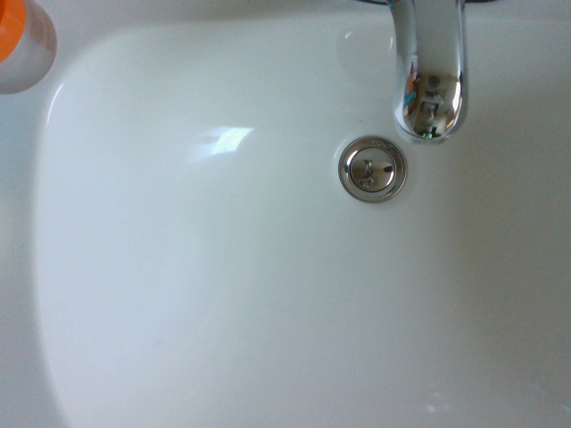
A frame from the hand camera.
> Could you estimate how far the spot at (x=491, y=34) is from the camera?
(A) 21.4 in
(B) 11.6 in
B
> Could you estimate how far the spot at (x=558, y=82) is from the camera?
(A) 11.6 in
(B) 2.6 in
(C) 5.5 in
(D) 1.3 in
A
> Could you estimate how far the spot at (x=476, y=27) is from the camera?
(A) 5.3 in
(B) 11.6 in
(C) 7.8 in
B
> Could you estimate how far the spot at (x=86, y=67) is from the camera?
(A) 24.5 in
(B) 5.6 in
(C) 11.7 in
C
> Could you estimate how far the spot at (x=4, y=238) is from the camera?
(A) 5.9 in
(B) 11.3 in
B
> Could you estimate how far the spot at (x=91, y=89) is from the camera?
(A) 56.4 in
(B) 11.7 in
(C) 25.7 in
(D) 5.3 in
B
